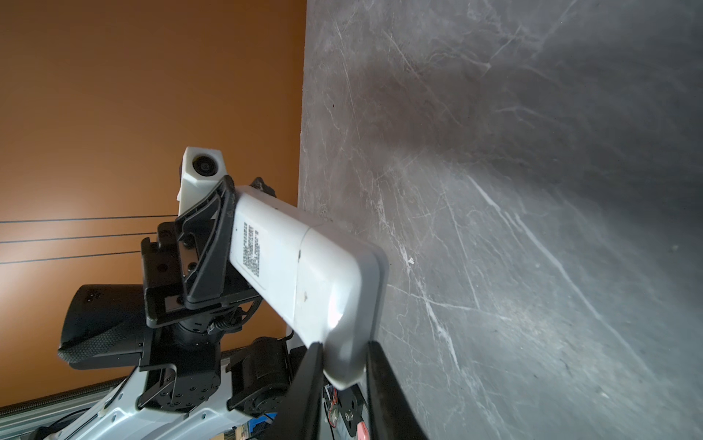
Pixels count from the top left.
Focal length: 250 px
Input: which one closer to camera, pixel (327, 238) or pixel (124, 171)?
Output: pixel (327, 238)
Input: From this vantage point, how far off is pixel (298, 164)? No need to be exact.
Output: 604 mm
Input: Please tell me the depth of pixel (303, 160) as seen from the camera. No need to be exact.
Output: 540 mm
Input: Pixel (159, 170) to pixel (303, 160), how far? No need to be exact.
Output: 290 mm
